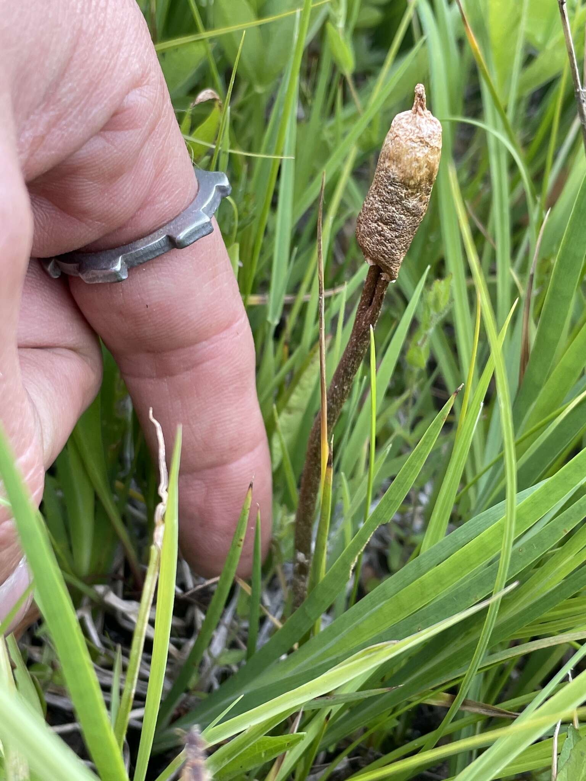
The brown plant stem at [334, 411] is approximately 0.1 inches in width.
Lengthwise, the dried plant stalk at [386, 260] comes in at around 1.9 inches.
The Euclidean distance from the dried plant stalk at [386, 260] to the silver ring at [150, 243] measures 1.6 inches.
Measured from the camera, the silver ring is 4.7 inches away.
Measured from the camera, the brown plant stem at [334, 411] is 4.0 inches away.
